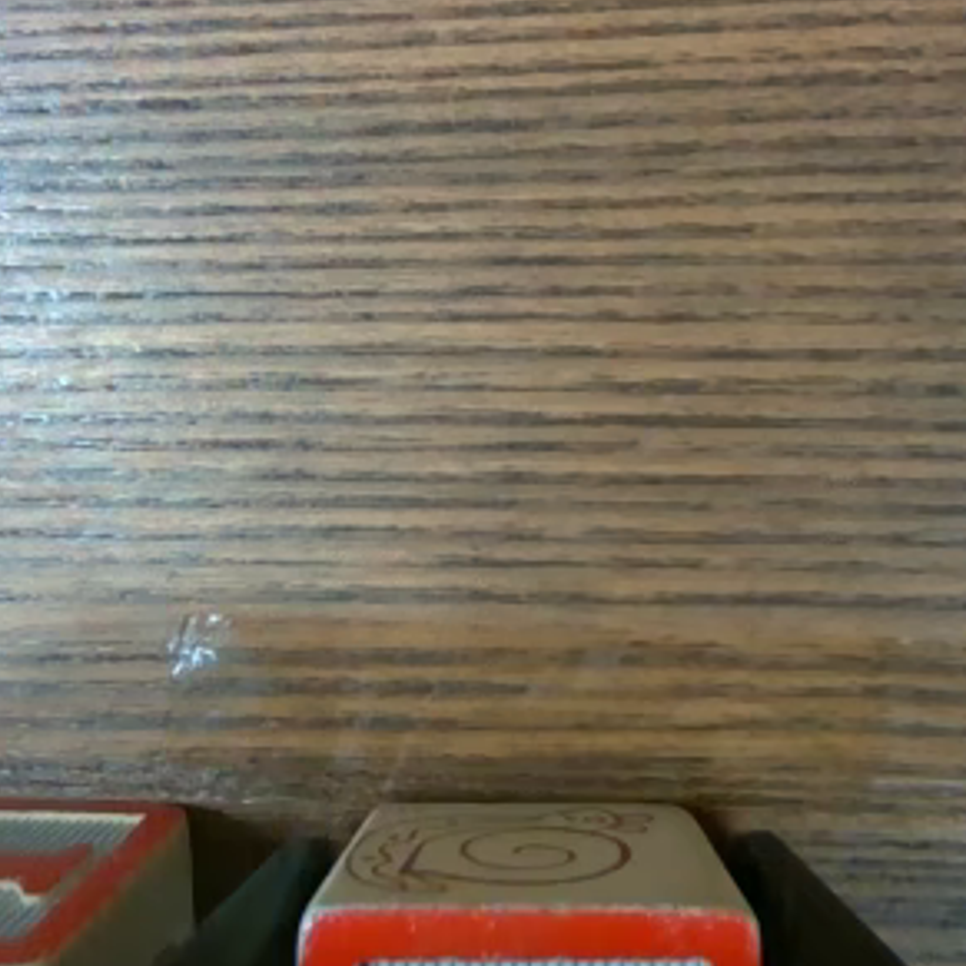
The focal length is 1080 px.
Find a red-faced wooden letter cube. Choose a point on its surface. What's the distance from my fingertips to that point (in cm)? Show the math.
Where the fingertips would meet: at (527, 896), depth ≈ 9.5 cm
Red-faced wooden letter cube: at (526, 931), depth ≈ 6.9 cm
Ahead = object depth - fingertip depth = 6.9 - 9.5 = -2.6 cm
Right of the fingertips ≈ 0.0 cm
Down from the fingertips ≈ -0.7 cm
Straight-line distance = √(ahead² + right² + down²) = √((-2.6)² + 0.0² + (-0.7)²) = 2.7 cm
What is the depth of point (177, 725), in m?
0.101
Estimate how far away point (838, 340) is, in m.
0.094
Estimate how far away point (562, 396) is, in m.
0.096
